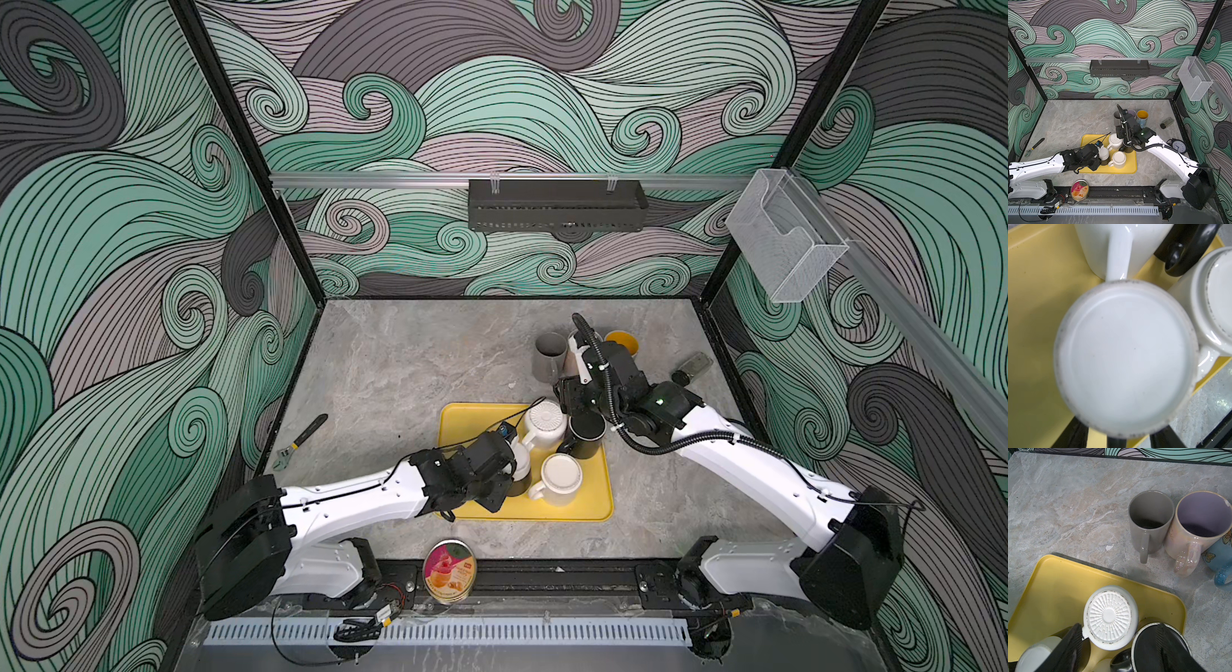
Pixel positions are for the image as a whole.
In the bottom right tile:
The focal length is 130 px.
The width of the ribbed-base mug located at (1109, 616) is 8.9 cm.
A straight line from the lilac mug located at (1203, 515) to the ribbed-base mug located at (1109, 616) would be 25.5 cm long.
